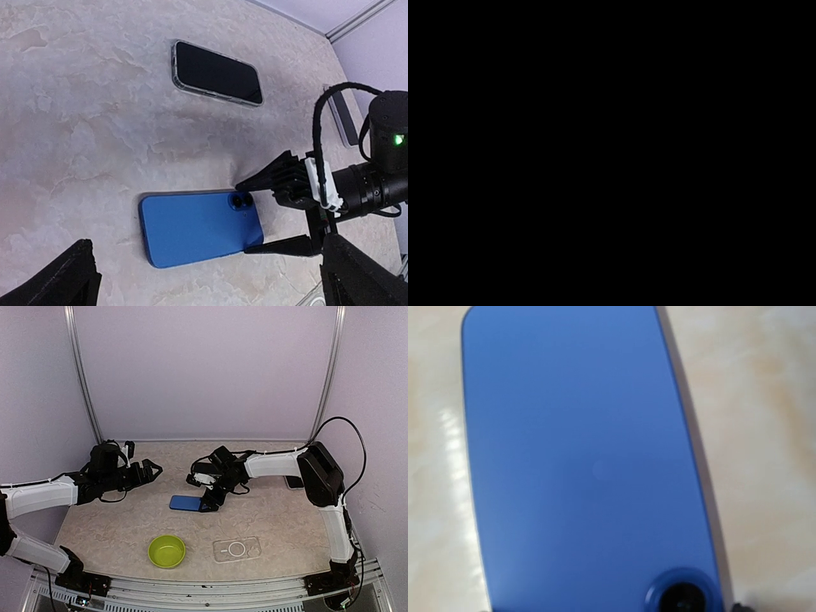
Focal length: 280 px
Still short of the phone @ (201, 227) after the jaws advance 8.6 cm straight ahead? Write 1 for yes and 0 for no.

1

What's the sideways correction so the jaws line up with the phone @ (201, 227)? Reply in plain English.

Centering the tool tip on the phone @ (201, 227) calls for a sideways translation of 0.4 cm left.

